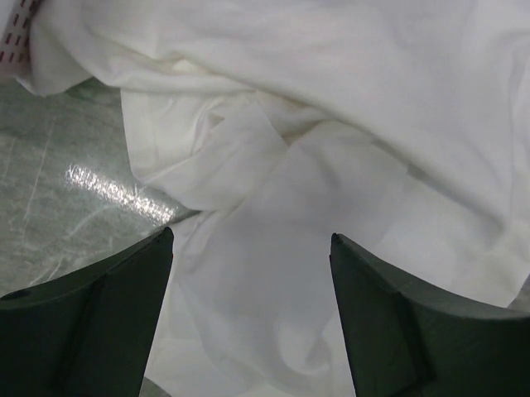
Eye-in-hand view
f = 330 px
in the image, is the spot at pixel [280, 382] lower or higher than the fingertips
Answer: Lower.
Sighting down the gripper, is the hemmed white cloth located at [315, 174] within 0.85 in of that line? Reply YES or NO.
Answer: NO.
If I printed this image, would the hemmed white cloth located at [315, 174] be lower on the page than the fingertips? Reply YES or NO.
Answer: NO.
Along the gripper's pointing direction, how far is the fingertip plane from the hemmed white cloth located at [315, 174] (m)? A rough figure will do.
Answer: 0.08 m.
